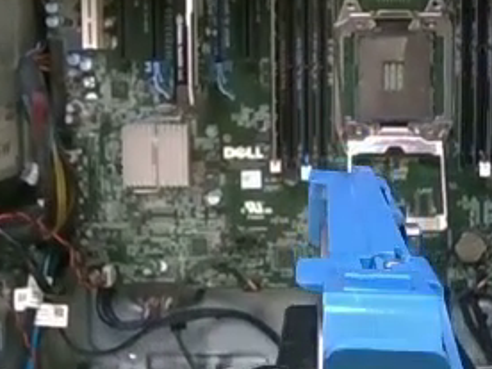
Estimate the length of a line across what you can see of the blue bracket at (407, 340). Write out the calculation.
Physical size: about 2.2 cm
Edges: (323, 354), (453, 333)
Size in pixels = sqrt((453 - 323)^2 + (354 - 333)^2) = 132 px
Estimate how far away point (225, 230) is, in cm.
48.2
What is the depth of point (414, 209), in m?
0.47
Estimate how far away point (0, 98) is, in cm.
42.9
